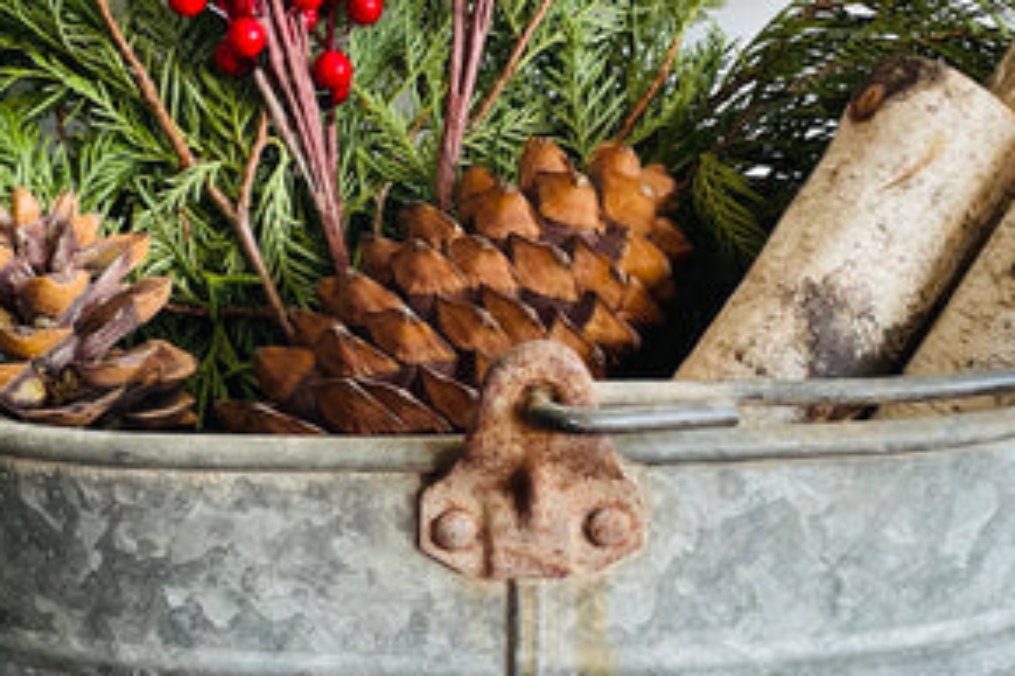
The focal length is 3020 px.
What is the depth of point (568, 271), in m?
0.867
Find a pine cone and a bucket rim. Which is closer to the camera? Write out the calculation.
Pine cone: at (474, 299), depth: about 85.4 cm
Bucket rim: at (614, 411), depth: about 74.3 cm
Compare the depths: 74.3 < 85.4
Closer: bucket rim
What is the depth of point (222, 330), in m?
0.944
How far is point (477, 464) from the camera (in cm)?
76.0
